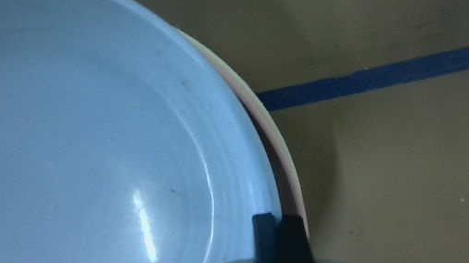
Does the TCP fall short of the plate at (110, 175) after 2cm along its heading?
Yes
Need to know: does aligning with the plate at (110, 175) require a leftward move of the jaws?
Yes
